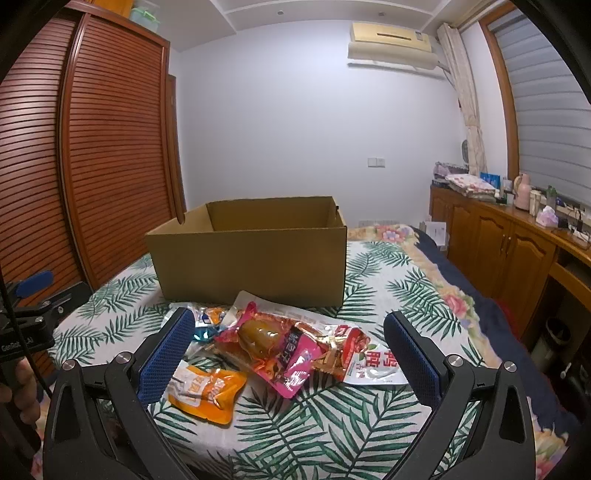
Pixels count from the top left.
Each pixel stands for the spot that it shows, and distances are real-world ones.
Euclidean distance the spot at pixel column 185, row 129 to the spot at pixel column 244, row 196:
98.8 cm
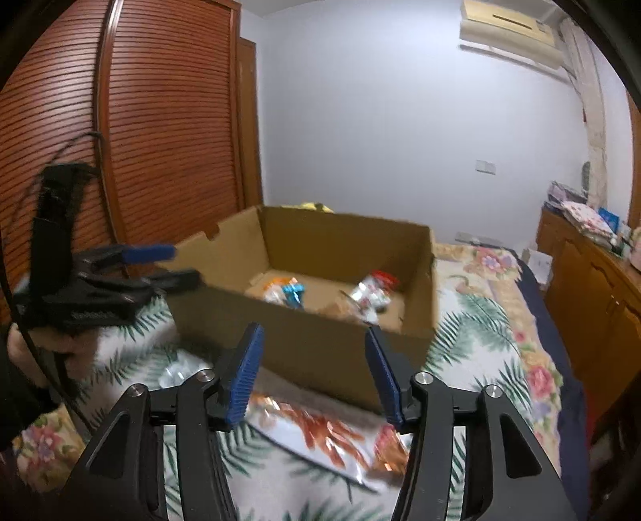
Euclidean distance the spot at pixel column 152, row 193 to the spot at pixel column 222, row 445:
88.7 cm
